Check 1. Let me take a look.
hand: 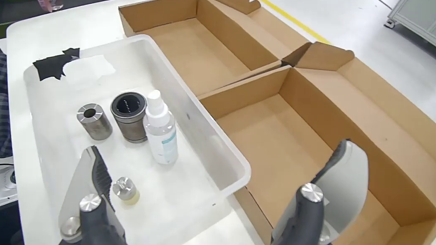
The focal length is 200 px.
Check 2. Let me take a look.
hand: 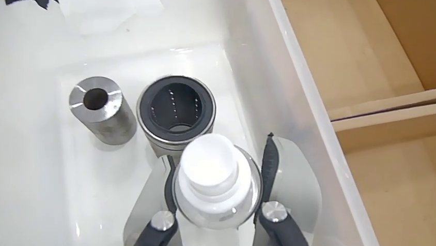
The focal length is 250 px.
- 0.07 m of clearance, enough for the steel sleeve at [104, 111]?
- yes
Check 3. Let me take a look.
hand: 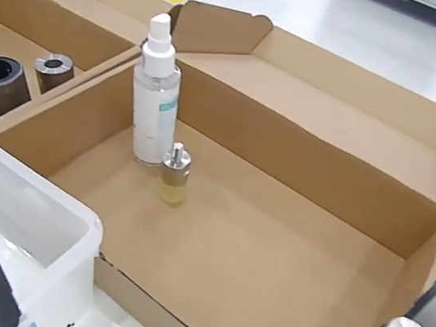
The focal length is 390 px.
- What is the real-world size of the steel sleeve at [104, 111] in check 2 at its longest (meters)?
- 0.057 m
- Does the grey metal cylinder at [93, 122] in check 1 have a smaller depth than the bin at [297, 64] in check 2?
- no
